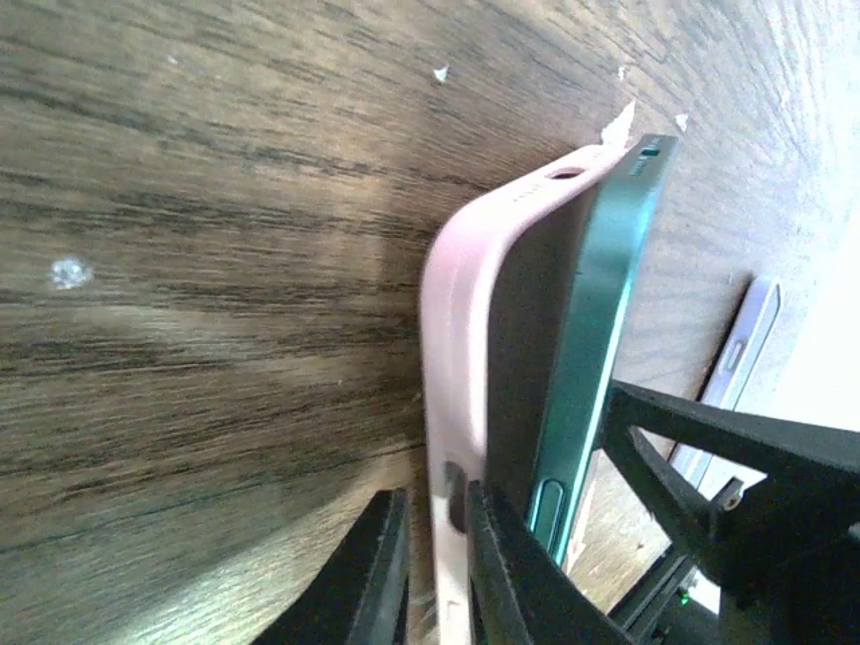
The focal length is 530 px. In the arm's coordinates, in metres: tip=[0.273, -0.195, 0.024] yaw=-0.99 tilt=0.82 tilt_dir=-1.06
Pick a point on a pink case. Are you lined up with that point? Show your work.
Pink case: at (470, 247)
Where the gripper would land, going straight down: (435, 516)
Error right in the picture: about 0.010 m
Error up in the picture: about 0.047 m
Picture right, in the arm's axes = (cos(yaw), sin(yaw)) = (cos(-0.99), sin(-0.99)) = (0.549, -0.836)
Picture up, in the arm's axes = (-sin(yaw), cos(yaw)) = (0.836, 0.549)
Move = error right * picture right + error up * picture up = 0.010 * (0.549, -0.836) + 0.047 * (0.836, 0.549) = (0.045, 0.017) m
Goal = tip + move = (0.273, -0.195) + (0.045, 0.017) = (0.318, -0.178) m
Distance to move = sqrt(0.045^2 + 0.017^2) = 0.048 m
Lined up (within 0.02 m)? 0.048 >= 0.02, so no
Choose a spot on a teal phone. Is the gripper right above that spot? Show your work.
Teal phone: at (583, 276)
Where the gripper would land, going straight down: (435, 516)
Error right in the picture: about 0.013 m
Error up in the picture: about 0.047 m
Picture right, in the arm's axes = (cos(yaw), sin(yaw)) = (cos(-0.99), sin(-0.99)) = (0.549, -0.836)
Picture up, in the arm's axes = (-sin(yaw), cos(yaw)) = (0.836, 0.549)
Move = error right * picture right + error up * picture up = 0.013 * (0.549, -0.836) + 0.047 * (0.836, 0.549) = (0.046, 0.015) m
Goal = tip + move = (0.273, -0.195) + (0.046, 0.015) = (0.319, -0.180) m
Distance to move = sqrt(0.046^2 + 0.015^2) = 0.048 m
Lined up (within 0.02 m)? 0.048 >= 0.02, so no
